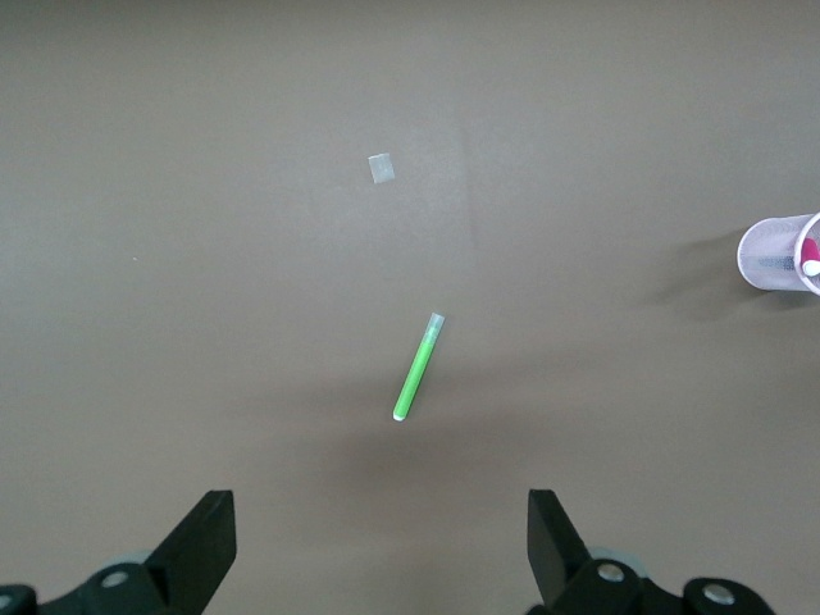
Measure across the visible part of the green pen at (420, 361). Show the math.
Real size ≈ 13.1 cm
Endpoints: (397, 419), (439, 315)
Size in pixels = √((439 - 397)² + (419 - 315)²) = 112 px
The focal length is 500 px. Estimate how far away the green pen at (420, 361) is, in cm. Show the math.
Depth = focal length · real size / size in pixels = 500 · 13.1 / 112 = 58.5 cm
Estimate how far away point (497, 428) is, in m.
0.587
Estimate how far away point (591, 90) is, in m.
0.541
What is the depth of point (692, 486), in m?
0.592
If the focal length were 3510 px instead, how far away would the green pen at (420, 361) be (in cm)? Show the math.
Depth = focal length · real size / size in pixels = 3510 · 13.1 / 112 = 410.5 cm
